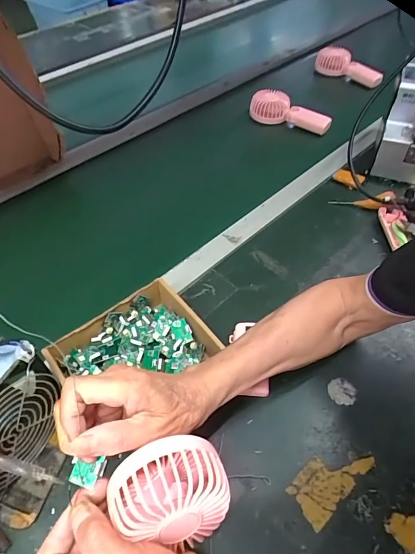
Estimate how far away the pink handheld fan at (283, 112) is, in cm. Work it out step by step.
Opposite edges: (249, 103), (331, 120)
Actual span ≈ 18.3 cm
Apparent span = √((331 - 249)² + (120 - 103)²) = 84 px
Focal length ≈ 370 px
Distance = focal length · actual span / apparent span = 370 · 18.3 / 84 = 80.6 cm
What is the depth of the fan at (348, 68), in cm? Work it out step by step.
Opposite edges: (316, 57), (383, 76)
Actual span ≈ 17.8 cm
Apparent span = √((383 - 316)² + (76 - 57)²) = 70 px
Distance = focal length · actual span / apparent span = 370 · 17.8 / 70 = 94.1 cm
